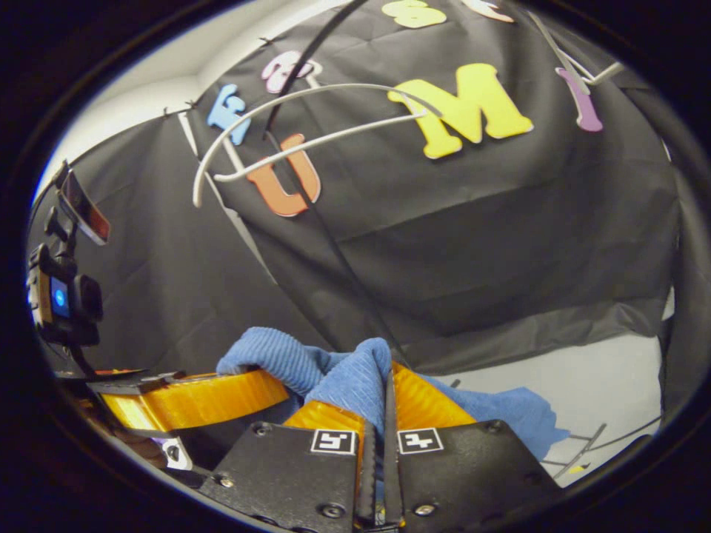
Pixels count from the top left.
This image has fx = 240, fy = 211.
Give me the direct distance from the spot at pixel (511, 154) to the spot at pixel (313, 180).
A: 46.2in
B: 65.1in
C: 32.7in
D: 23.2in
D
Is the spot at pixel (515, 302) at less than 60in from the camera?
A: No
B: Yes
B
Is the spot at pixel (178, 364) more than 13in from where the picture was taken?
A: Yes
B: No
A
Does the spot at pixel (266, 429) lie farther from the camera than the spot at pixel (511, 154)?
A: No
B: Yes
A
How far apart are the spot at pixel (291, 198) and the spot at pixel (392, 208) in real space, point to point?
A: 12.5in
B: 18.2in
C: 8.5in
A
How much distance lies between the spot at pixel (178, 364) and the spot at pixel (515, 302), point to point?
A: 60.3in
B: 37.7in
A
